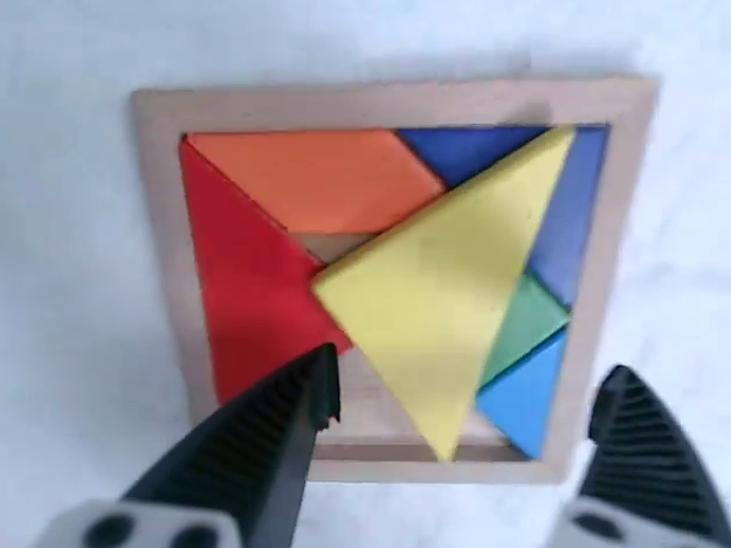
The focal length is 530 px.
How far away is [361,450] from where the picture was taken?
6.60 inches

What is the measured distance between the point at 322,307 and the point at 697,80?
104 mm

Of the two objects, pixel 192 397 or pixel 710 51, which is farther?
pixel 192 397

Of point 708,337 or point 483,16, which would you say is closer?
point 483,16

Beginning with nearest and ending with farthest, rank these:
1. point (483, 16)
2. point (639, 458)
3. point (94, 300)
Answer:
point (639, 458) < point (483, 16) < point (94, 300)

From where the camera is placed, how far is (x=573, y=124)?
0.11 metres

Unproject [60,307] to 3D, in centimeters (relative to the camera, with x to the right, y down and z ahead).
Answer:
(-8.6, 1.0, 15.1)

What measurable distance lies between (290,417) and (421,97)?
71 millimetres

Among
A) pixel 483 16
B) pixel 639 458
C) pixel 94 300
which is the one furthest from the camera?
pixel 94 300

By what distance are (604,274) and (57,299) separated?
146mm

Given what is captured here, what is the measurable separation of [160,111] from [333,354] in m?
0.07

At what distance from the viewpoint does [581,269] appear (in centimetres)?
12.9

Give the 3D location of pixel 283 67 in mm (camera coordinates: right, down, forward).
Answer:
(-18, -46, 119)

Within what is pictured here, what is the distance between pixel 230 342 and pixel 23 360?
0.07 metres

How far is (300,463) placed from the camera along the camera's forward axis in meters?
0.10

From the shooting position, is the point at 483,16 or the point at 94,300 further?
the point at 94,300

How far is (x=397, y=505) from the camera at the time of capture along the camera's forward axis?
18.7cm

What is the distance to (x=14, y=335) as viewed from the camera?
6.14 inches

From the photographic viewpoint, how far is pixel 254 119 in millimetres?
116

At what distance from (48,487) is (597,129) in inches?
8.11

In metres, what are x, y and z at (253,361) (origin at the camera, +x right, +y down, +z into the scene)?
(-0.032, 0.025, 0.149)

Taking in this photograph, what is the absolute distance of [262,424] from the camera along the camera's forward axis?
0.10 metres

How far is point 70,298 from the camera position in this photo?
14.9 centimetres
